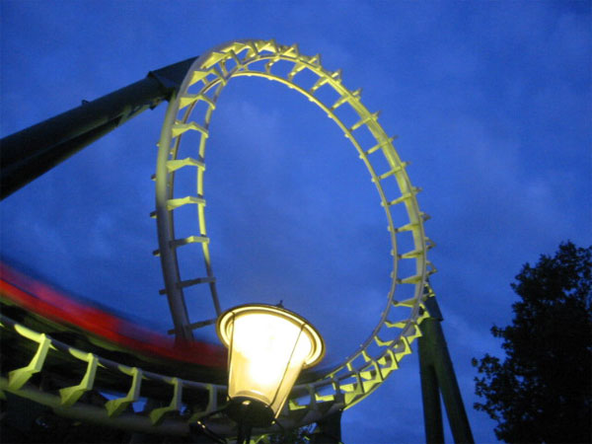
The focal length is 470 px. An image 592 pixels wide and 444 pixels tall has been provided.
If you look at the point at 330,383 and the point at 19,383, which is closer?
the point at 19,383

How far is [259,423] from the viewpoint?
271 cm

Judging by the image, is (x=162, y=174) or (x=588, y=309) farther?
(x=588, y=309)

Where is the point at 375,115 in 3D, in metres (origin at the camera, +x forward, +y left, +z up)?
(13.96, -2.36, 3.15)

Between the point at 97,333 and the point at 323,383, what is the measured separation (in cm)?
397

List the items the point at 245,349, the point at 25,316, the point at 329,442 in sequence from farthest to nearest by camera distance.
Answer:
the point at 329,442
the point at 25,316
the point at 245,349

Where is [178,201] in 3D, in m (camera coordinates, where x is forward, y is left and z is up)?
(8.73, 2.19, 0.38)

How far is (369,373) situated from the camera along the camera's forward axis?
9.64m

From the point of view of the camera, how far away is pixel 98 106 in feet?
22.5

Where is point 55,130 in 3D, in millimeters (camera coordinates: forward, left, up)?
(5727, 2925, 1111)

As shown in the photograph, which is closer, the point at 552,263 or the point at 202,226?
the point at 202,226

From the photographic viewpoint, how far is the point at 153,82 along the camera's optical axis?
9031 mm

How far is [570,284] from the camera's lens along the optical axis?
44.5ft

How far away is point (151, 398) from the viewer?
6383mm

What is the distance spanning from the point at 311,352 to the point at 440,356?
9.71m

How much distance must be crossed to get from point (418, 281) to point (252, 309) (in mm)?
10080

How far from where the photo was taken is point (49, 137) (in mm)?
5578

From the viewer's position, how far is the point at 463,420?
10.7 meters

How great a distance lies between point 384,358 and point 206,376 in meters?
4.77

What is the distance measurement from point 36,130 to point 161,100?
435 centimetres

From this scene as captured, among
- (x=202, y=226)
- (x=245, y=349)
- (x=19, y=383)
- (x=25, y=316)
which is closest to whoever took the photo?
(x=245, y=349)

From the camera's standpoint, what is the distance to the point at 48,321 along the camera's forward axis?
5.53m

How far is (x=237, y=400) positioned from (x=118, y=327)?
4243 millimetres
